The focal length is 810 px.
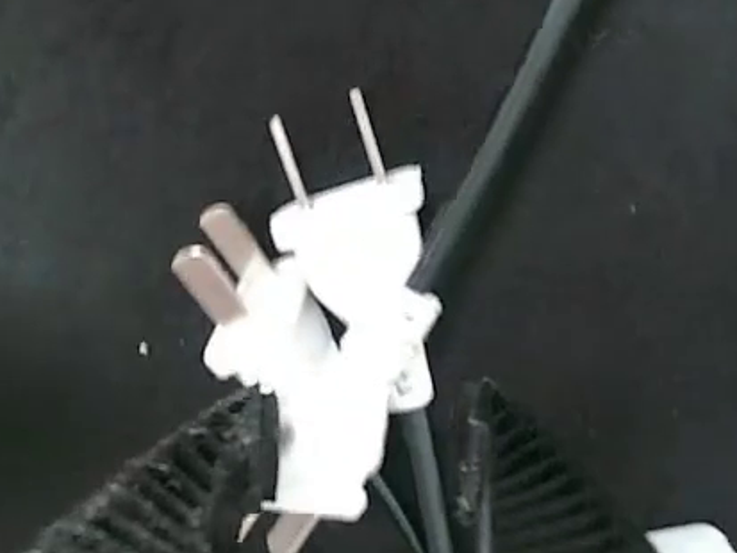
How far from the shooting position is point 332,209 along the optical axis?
5.18 inches

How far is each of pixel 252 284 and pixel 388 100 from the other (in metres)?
0.04

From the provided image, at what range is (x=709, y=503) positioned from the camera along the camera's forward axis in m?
0.15

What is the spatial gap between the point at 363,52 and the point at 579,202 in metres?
0.04

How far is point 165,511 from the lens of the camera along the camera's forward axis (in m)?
0.10

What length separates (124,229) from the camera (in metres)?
0.14

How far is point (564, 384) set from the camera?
145 millimetres

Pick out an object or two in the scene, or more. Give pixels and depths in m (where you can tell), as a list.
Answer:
- black cable [539,65]
- round-pin plug [240,305]: 0.135 m
- flat-blade plug [352,227]: 0.129 m

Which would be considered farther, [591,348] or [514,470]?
[591,348]

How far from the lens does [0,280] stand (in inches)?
5.66

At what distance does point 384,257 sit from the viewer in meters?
0.13

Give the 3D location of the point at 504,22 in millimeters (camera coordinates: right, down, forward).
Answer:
(20, -38, 126)

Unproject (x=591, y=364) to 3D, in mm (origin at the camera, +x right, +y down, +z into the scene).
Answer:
(39, 16, 144)

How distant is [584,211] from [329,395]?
5.1 centimetres

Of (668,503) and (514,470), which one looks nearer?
(514,470)

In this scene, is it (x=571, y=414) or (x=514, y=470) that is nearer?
(x=514, y=470)

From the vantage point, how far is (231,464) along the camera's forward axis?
0.11 m
